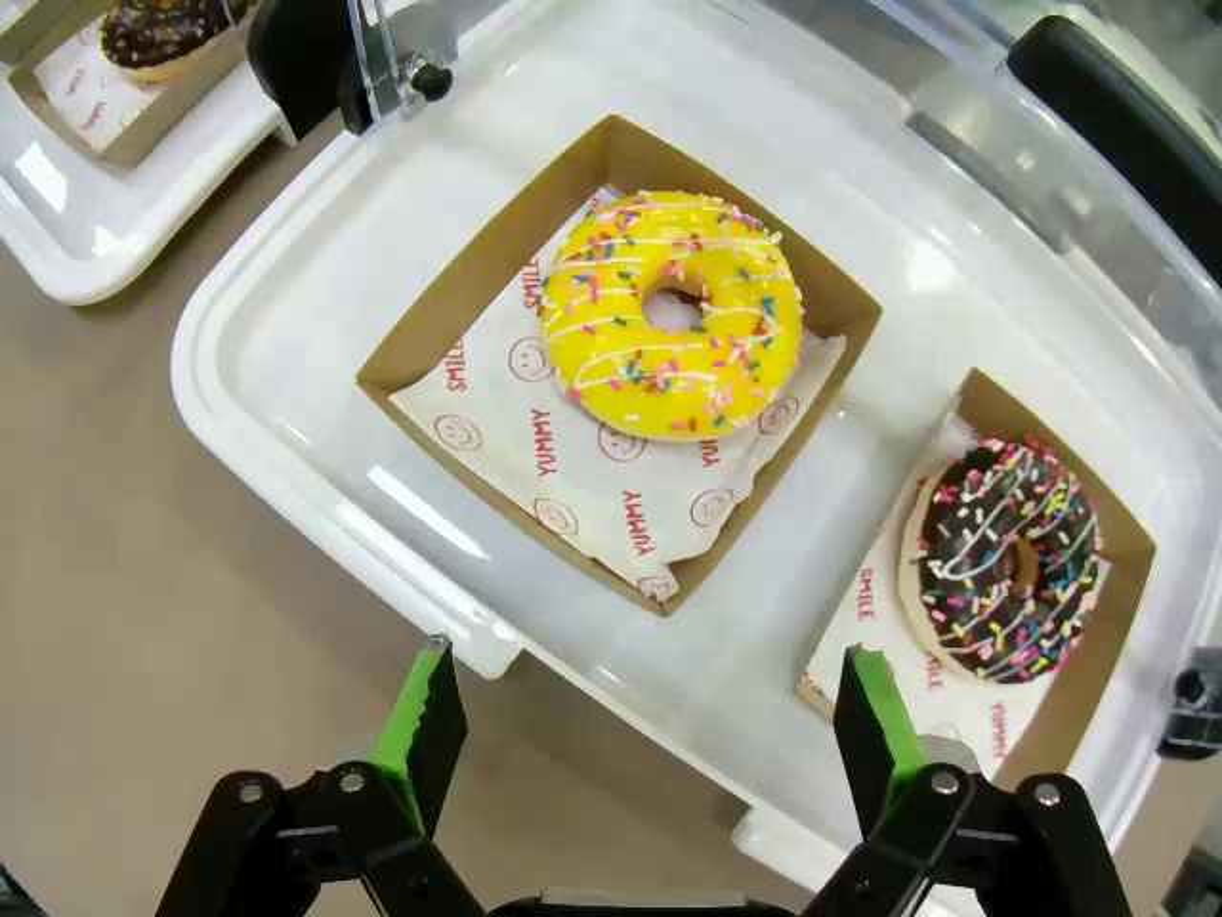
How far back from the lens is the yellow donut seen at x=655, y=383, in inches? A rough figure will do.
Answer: 9 in or so.
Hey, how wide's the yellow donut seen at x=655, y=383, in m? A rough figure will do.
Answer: Approximately 0.09 m.
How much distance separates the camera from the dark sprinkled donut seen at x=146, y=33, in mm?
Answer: Close to 232 mm.
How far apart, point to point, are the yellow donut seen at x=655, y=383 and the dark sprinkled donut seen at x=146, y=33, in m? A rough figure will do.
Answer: Approximately 0.31 m.
